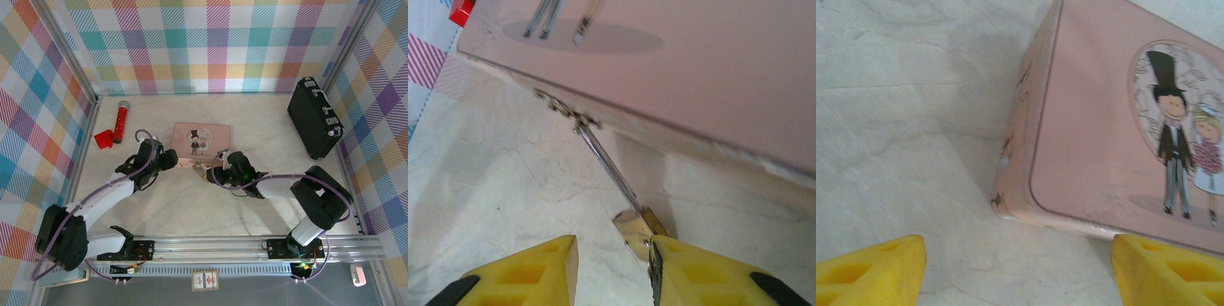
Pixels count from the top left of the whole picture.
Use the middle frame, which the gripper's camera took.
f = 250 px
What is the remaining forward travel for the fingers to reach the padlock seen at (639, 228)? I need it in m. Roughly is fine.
0.03
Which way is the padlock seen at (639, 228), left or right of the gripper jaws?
right
